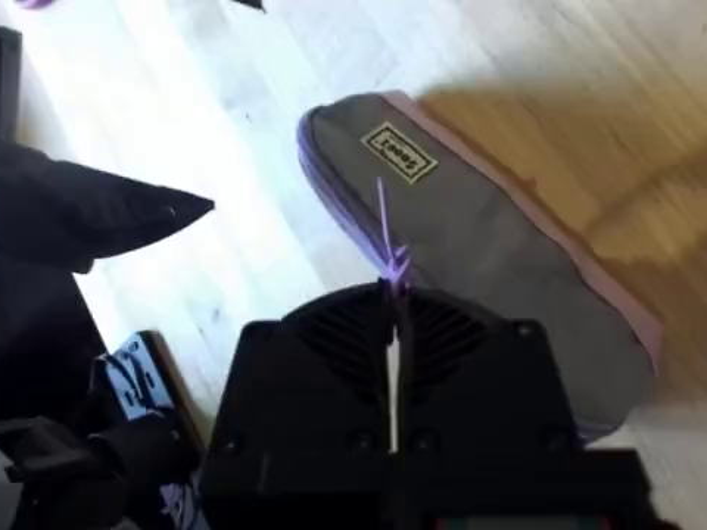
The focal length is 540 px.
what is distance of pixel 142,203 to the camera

26.6 cm

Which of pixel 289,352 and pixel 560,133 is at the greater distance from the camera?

pixel 560,133

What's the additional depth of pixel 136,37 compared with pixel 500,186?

20.6 cm

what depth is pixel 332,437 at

11.3 cm

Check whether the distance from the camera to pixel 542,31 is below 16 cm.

no

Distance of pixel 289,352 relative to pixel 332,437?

3.2 cm

